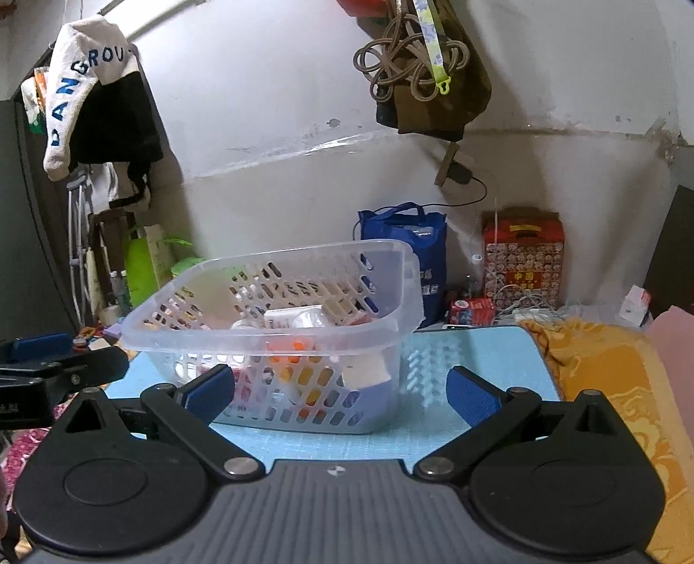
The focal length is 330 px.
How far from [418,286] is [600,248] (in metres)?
0.973

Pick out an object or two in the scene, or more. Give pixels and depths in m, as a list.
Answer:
- blue bag (430, 260): 0.866 m
- red box (522, 259): 0.897 m

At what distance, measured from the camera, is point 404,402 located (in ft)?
1.018

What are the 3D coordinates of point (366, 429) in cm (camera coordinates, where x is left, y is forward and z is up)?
(-1.8, 27.7, -13.1)

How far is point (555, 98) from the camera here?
715 millimetres

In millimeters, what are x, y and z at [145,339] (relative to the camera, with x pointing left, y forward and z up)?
(173, 247, -49)

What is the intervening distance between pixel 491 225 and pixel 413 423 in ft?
2.554

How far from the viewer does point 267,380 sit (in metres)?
0.260

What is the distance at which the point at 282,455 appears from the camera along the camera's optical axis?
0.268 meters

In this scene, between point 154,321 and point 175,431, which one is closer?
point 175,431

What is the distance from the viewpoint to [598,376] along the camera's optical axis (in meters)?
0.500

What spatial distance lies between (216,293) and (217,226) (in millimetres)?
821

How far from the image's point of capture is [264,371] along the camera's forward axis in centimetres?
25.4

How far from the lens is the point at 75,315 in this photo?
1.869 metres

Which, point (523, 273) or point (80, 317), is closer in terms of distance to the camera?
point (523, 273)

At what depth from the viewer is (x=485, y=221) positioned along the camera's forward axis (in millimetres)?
926

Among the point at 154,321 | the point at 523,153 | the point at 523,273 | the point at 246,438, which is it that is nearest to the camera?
the point at 246,438

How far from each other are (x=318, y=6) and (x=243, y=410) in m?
1.066
